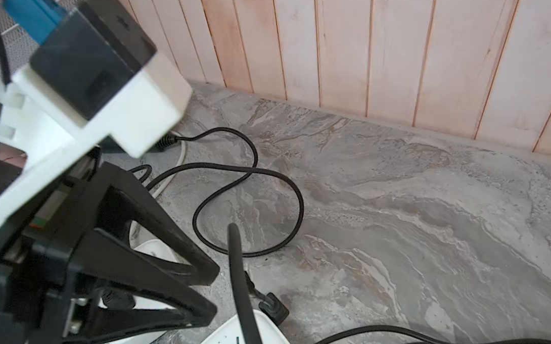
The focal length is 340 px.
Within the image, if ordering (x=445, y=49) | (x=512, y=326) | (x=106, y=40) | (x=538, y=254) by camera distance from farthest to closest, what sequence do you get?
1. (x=445, y=49)
2. (x=538, y=254)
3. (x=512, y=326)
4. (x=106, y=40)

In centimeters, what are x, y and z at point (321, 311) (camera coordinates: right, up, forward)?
(4.5, -13.2, 32.7)

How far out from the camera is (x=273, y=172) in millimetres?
464

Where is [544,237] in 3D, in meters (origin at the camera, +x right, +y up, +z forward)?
(0.264, -0.061, 0.333)

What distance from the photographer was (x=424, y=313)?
0.306m

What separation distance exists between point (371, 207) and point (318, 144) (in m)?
0.127

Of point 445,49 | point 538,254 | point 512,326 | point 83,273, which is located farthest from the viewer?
point 445,49

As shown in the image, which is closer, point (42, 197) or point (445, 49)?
point (42, 197)

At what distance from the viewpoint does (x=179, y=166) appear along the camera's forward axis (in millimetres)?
508

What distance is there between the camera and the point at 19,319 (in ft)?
0.435

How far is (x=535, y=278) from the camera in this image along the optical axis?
308 millimetres

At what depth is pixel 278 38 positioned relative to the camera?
0.540 m

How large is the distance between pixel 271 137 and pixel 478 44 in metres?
0.273

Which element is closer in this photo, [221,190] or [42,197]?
[42,197]

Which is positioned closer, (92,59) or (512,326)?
(92,59)

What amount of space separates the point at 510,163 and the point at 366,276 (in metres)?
0.214

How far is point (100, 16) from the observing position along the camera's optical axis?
120mm

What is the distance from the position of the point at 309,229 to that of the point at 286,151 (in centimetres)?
13.4

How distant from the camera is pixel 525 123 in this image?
40.9cm

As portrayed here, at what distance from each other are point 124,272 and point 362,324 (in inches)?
9.46

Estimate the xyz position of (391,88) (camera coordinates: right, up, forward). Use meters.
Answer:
(0.157, 0.103, 0.482)

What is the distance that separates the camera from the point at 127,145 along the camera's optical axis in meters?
0.131
